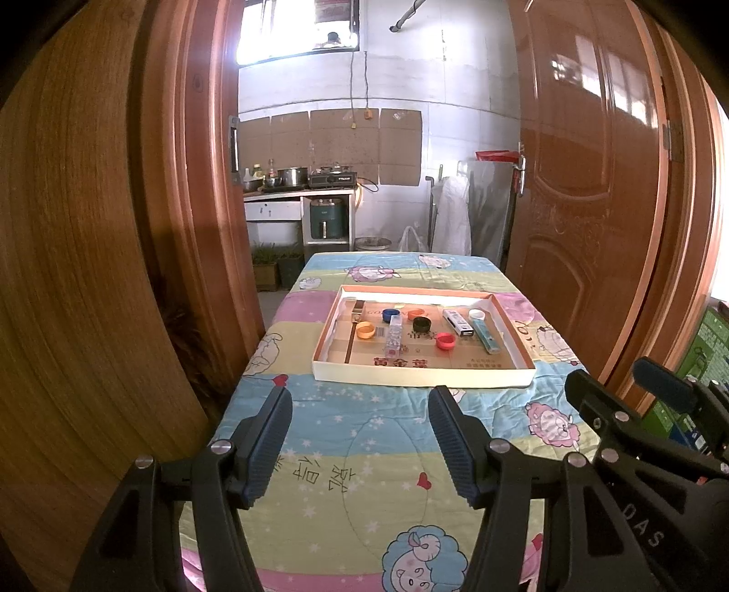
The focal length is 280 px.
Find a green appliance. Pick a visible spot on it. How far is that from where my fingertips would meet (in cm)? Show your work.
Where the fingertips would meet: at (360, 391), depth ≈ 13.1 cm
Green appliance: at (327, 214), depth ≈ 184.7 cm
Forward = object depth - fingertip depth = 184.7 - 13.1 = 171.6 cm
Right of the fingertips ≈ -23.3 cm
Down from the fingertips ≈ -75.7 cm
Distance = √(forward² + right² + down²) = √(171.6² + (-23.3)² + (-75.7)²) = 189.0 cm
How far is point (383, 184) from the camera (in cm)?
208.1
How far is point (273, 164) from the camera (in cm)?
200.6
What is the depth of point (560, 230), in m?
0.745
